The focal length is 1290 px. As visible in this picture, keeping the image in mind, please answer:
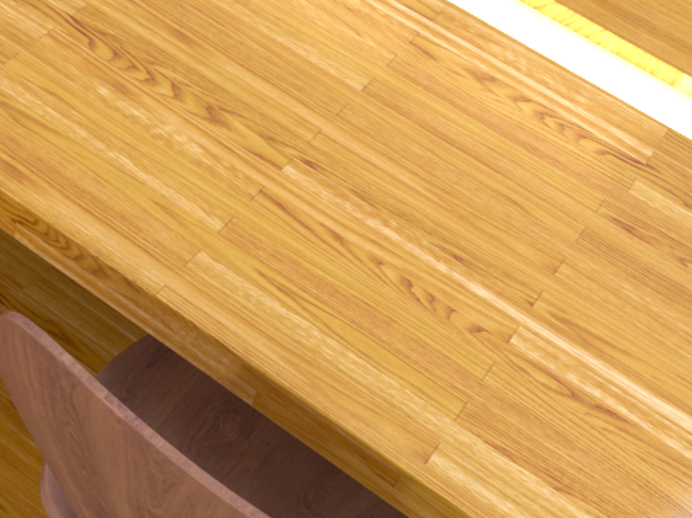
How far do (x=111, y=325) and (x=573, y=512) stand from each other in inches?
34.4

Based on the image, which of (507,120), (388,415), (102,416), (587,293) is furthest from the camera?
(507,120)

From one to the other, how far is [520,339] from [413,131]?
235 mm

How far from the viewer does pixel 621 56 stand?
1.39m

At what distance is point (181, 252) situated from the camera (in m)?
1.04

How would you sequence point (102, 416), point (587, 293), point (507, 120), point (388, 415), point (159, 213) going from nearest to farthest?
point (102, 416)
point (388, 415)
point (159, 213)
point (587, 293)
point (507, 120)

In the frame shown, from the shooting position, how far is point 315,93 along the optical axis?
3.94 ft

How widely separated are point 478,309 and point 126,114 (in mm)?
346

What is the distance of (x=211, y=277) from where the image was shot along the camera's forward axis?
1.03 metres

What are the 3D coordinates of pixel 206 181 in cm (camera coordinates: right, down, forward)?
(-12, -7, 109)

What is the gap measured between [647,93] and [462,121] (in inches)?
9.8

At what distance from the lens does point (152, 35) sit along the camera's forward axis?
3.91 ft

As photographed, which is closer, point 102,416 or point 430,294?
point 102,416

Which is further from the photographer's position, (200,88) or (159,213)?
(200,88)

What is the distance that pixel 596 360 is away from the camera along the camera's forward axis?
109cm

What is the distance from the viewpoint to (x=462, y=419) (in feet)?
3.31

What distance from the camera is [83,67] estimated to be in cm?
114

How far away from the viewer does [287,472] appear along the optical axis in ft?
3.98

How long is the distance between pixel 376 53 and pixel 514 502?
0.48 metres

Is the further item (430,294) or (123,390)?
(123,390)

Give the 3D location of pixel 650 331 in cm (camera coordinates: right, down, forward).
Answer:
(25, 6, 112)

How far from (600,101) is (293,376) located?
0.49m

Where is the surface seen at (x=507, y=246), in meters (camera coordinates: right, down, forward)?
(0.14, -0.01, 1.14)
